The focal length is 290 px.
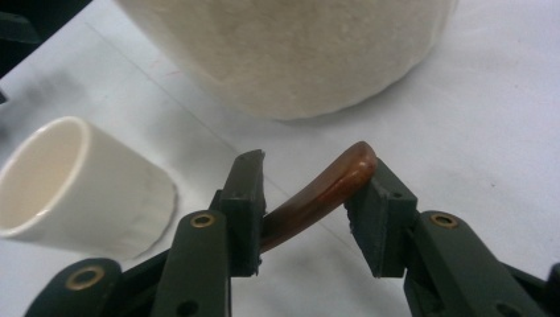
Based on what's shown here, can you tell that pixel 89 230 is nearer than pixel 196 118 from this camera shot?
Yes

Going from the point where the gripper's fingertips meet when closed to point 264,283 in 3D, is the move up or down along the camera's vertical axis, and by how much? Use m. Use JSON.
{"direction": "down", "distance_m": 0.055}

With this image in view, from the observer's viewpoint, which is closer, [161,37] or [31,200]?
[161,37]

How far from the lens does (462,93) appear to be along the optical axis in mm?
148

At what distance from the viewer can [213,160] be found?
191mm

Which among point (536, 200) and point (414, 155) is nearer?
point (536, 200)

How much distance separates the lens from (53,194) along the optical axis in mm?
161

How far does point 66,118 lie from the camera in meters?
0.148

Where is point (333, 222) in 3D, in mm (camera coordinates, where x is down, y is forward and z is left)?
(32, 142, -27)

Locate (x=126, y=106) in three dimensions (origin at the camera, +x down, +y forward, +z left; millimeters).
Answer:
(-48, 264, 142)

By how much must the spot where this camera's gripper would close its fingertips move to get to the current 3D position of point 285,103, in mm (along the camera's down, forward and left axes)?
(-33, 29, 6)

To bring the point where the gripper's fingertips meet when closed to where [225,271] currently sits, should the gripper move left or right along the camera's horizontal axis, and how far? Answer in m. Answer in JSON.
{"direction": "left", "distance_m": 0.019}

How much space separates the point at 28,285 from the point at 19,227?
121mm

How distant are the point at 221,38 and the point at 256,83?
0.088ft

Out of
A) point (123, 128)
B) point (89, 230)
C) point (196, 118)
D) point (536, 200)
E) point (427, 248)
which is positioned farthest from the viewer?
point (123, 128)

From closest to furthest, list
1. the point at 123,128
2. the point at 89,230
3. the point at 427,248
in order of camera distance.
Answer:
1. the point at 427,248
2. the point at 89,230
3. the point at 123,128

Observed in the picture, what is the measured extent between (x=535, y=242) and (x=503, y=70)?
3.39 inches

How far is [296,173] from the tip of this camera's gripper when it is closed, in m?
0.050

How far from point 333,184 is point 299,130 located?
0.093 meters

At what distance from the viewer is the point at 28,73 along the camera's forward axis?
383 millimetres

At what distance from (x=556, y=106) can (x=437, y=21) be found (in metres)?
0.065

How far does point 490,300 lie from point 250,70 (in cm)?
10.7

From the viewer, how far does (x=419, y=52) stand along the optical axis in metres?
0.136

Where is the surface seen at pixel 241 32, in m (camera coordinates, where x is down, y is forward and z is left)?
(-0.045, 0.103, 0.014)

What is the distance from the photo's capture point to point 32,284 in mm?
200

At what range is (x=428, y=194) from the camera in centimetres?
13.1

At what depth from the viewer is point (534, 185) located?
0.386 feet
